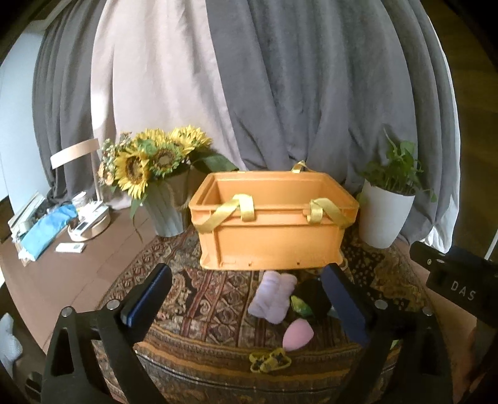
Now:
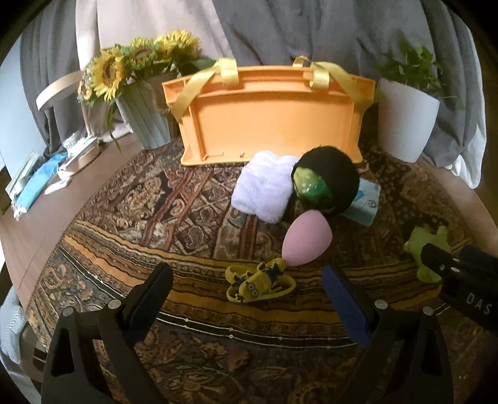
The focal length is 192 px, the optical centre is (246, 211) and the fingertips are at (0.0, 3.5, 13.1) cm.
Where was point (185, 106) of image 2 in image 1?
[210, 229]
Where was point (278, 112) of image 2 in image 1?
[281, 236]
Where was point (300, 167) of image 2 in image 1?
[295, 295]
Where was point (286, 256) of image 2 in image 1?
[285, 346]
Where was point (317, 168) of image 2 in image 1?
[306, 299]
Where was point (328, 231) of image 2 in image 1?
[311, 331]
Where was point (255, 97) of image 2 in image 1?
[265, 226]
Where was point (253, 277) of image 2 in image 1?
[268, 361]
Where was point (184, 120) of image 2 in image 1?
[206, 234]
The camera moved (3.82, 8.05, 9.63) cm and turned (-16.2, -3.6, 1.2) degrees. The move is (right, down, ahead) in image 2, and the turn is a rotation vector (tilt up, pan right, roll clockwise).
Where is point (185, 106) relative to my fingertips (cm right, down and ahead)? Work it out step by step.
Same point in image 1: (210, 229)
Lens distortion: too large to triangulate
Depth by eye ≈ 21.3 cm
Right of the camera ≈ -8.0 cm
Down from the camera ≈ -13.7 cm
Offset = (right, down, depth) - fingertips = (-8.0, -13.7, 21.3) - (0.0, 3.5, 13.1) = (-8.0, -17.2, 8.2) cm
Between the fingers? no
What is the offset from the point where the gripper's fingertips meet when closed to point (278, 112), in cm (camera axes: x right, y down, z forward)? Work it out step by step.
Same point in image 1: (281, 236)
Lens distortion: too large to triangulate
Depth by eye ≈ 22.7 cm
Right of the camera ≈ 4.2 cm
Down from the camera ≈ -13.2 cm
Offset = (right, down, depth) - fingertips = (4.2, -13.2, 22.7) - (0.0, 3.5, 13.1) = (4.2, -16.7, 9.6) cm
Between the fingers? no
